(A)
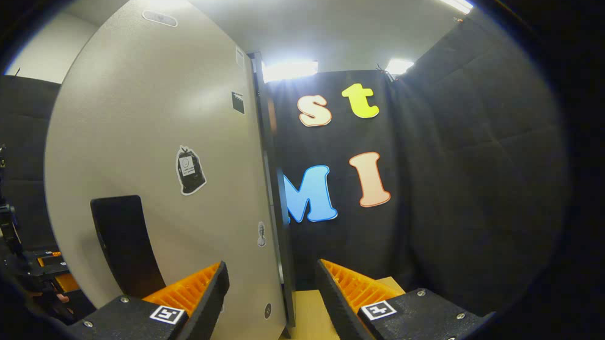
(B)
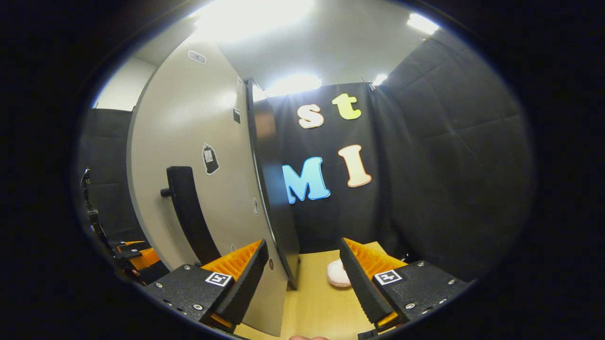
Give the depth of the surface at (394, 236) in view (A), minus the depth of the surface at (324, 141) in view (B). -14.9 cm.
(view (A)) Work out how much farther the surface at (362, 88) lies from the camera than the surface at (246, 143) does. 81.3 cm.
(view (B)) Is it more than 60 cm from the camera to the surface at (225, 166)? No.
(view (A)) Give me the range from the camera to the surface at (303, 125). 104.7 cm.
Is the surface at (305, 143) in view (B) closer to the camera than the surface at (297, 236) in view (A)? No.
